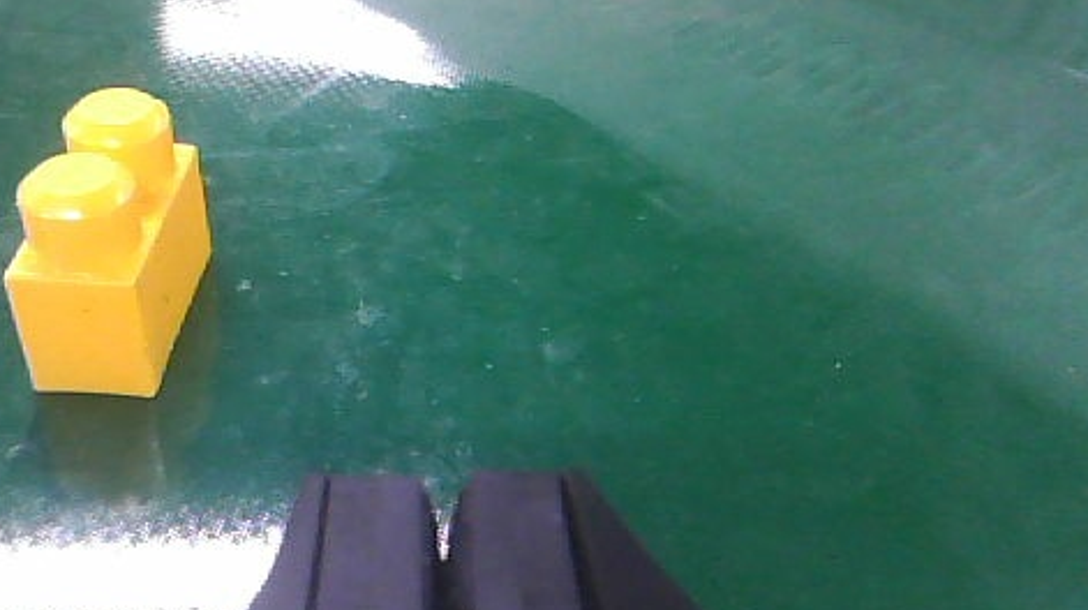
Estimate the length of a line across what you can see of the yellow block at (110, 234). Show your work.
Actual size ≈ 7.7 cm
Edge pixels: (100, 393), (120, 88)
Size in the image = sqrt((120 - 100)^2 + (393 - 88)^2) = 306 px
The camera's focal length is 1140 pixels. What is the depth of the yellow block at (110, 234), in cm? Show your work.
Distance = focal length * actual size / size in the image = 1140 * 7.7 / 306 = 28.7 cm
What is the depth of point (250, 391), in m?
0.29
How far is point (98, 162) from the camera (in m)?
0.27
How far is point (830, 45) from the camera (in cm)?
44.9
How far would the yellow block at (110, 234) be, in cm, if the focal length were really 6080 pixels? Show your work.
Distance = focal length * actual size / size in the image = 6080 * 7.7 / 306 = 153.0 cm
